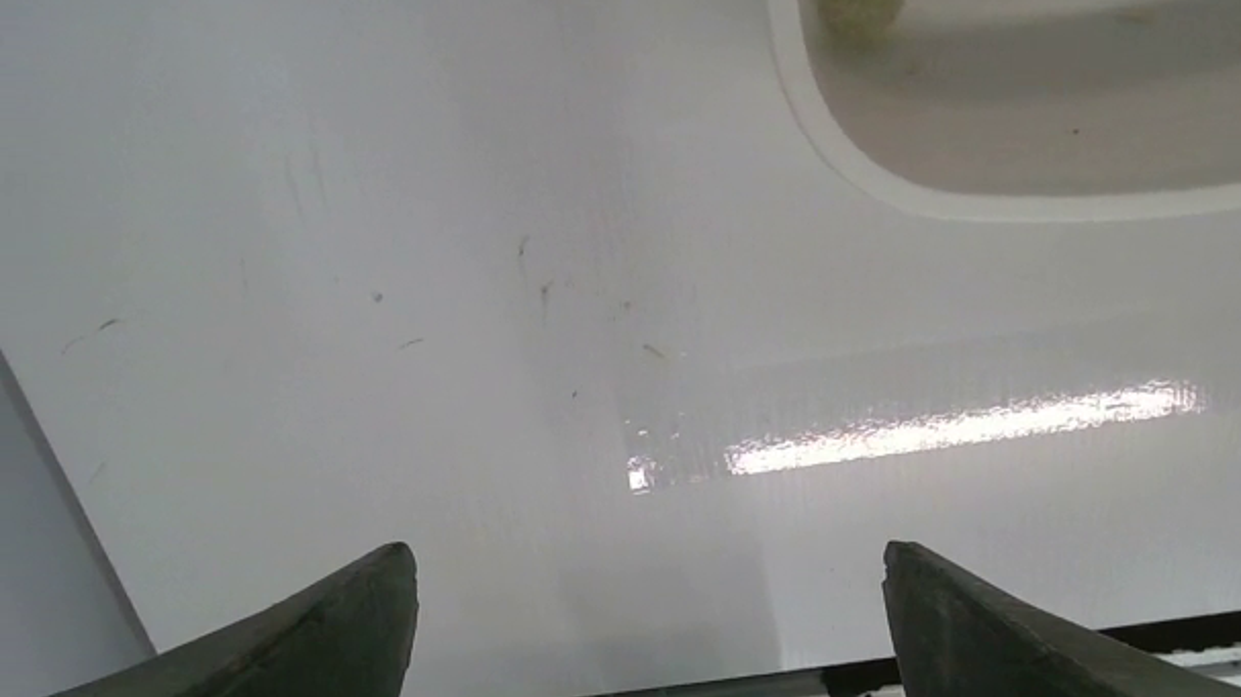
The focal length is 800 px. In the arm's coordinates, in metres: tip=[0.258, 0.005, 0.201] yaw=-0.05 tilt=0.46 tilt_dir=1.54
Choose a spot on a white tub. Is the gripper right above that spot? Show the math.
White tub: pixel (1025, 95)
Going straight down, the gripper lands at: (657, 320)
Offset right in the image: about 0.132 m
Offset up in the image: about 0.083 m
Image right, in the arm's axes = (cos(yaw), sin(yaw)) = (cos(-0.05), sin(-0.05)) = (0.999, -0.050)
Image up, in the arm's axes = (-sin(yaw), cos(yaw)) = (0.050, 0.999)
Move = offset right * image right + offset up * image up = 0.132 * (0.999, -0.050) + 0.083 * (0.050, 0.999) = (0.136, 0.076) m
Goal = tip + move = (0.258, 0.005) + (0.136, 0.076) = (0.394, 0.081) m
Length of the move = sqrt(0.136^2 + 0.076^2) = 0.156 m
Lined up (within 0.02 m)? 0.156 >= 0.02, so no
